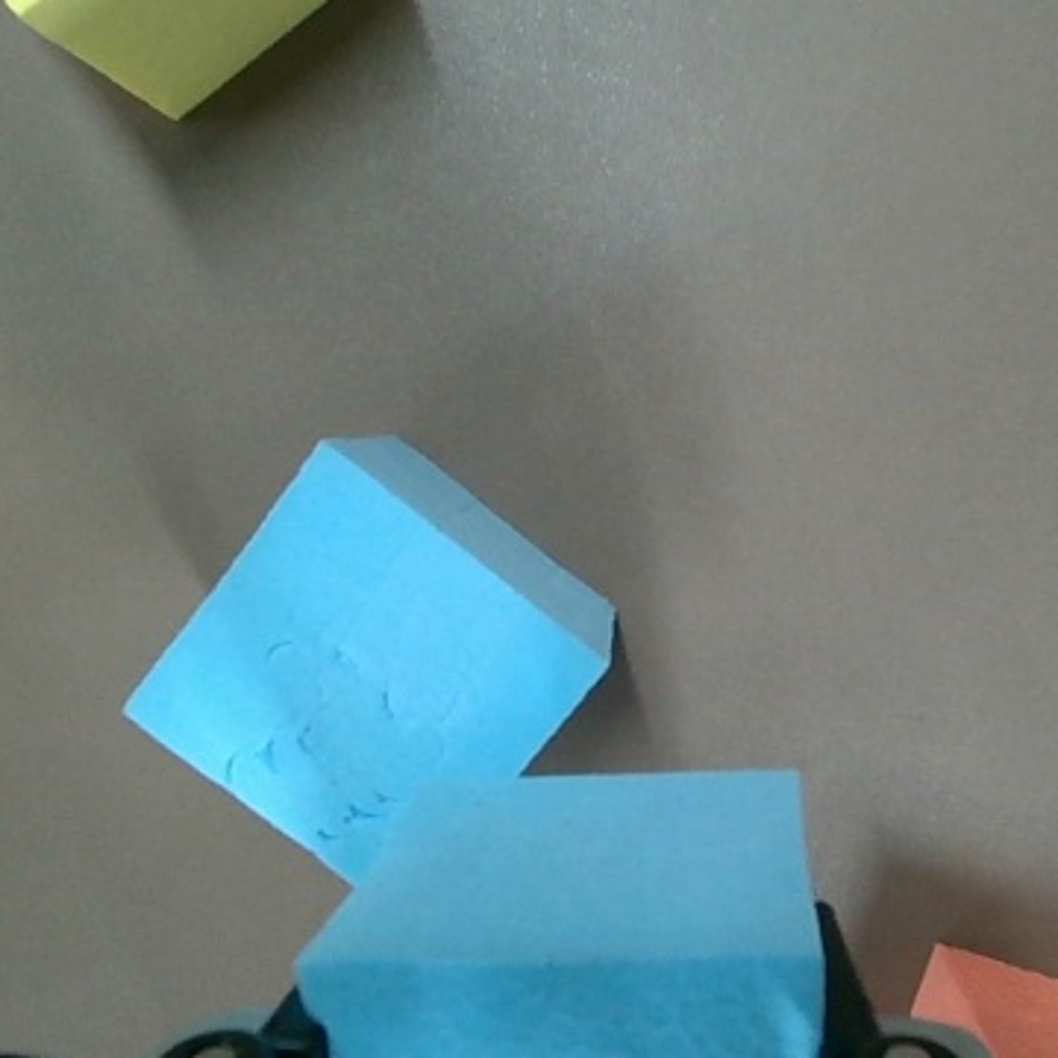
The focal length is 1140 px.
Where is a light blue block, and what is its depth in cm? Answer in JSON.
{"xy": [568, 1030], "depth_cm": 12.1}
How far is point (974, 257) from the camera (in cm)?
24.4
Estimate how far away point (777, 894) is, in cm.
13.6
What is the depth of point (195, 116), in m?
0.24
